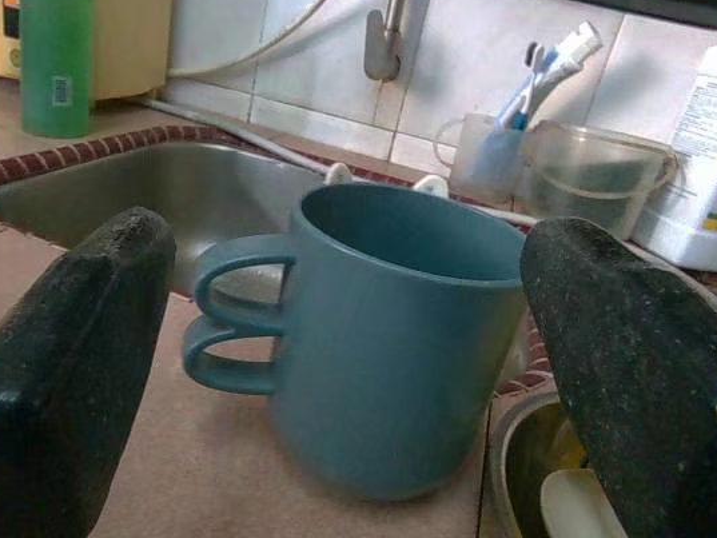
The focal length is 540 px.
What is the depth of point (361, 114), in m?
0.659
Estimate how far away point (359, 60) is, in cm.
64.2
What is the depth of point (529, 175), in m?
0.525
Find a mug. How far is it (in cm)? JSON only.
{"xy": [398, 311], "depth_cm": 15.1}
